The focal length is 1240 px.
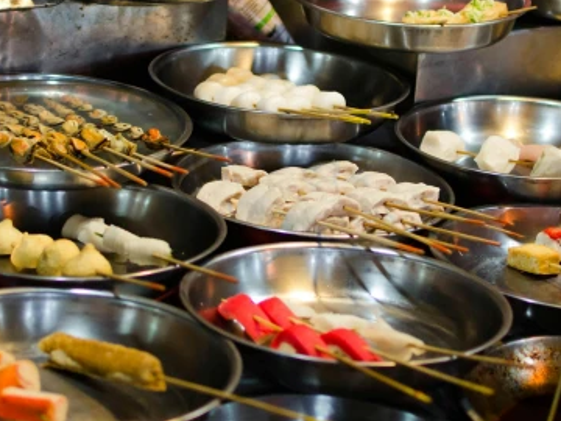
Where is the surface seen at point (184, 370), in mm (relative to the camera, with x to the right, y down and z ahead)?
(-223, 371, 2901)

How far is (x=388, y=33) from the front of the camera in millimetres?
4115

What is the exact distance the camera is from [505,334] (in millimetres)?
3043

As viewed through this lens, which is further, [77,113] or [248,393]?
[77,113]

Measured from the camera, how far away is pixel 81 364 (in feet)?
9.28

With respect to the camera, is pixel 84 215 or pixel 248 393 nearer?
pixel 248 393

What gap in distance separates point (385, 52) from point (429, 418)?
2084mm

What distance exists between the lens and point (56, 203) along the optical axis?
3.66 m

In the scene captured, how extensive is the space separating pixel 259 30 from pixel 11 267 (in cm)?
166

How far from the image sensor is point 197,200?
11.7 feet

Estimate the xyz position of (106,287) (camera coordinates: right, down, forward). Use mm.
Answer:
(-428, 189, 3056)

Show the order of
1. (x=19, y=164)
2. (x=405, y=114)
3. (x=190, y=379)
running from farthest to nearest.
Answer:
(x=405, y=114) > (x=19, y=164) > (x=190, y=379)

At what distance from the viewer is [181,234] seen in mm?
3572

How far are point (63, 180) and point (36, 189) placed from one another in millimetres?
161

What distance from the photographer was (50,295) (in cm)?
299

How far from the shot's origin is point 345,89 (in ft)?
14.9

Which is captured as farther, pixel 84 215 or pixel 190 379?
pixel 84 215

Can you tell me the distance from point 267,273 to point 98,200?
634 mm

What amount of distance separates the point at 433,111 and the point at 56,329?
6.23 ft

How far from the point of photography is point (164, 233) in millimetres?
3620

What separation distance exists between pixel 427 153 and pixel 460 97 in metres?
0.57

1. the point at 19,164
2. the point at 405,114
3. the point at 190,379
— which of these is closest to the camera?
the point at 190,379

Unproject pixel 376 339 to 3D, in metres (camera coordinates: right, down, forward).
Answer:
(0.23, 0.30, 2.96)
